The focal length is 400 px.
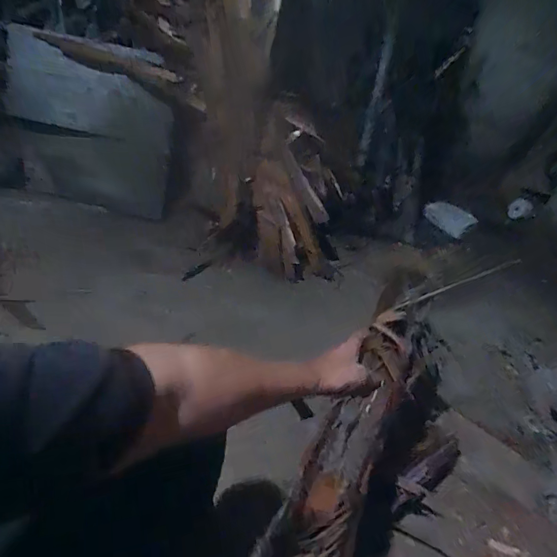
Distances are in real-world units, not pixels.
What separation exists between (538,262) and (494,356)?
73.8 centimetres

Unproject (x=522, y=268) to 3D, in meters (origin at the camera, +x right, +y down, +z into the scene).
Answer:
(1.020, -0.043, 1.666)

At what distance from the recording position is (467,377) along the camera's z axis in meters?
1.095

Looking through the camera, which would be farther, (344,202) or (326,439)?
(344,202)

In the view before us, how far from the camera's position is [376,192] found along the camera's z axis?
1772 millimetres

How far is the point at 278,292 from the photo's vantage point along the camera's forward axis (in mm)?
1386

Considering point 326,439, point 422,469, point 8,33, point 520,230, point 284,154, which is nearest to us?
point 326,439

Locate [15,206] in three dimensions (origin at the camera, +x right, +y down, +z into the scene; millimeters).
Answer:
(-947, -261, 1438)

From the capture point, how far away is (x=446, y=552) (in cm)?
75.5

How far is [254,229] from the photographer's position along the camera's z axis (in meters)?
1.326

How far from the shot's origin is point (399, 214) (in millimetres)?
1836

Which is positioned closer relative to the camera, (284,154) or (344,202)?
(284,154)

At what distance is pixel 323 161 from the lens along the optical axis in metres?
1.554

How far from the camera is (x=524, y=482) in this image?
83.5 cm

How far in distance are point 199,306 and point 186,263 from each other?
15.8 centimetres

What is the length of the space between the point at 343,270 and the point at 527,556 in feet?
2.898

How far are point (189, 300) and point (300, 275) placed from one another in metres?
0.390

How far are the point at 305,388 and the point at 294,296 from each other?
0.961 meters

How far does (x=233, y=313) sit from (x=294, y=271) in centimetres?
26.9

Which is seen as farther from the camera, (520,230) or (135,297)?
(520,230)

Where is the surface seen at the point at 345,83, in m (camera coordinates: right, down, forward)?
(0.218, -0.637, 1.303)

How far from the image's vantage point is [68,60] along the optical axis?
133.8 cm

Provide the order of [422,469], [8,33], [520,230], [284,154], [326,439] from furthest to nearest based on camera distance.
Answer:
[520,230]
[8,33]
[284,154]
[422,469]
[326,439]
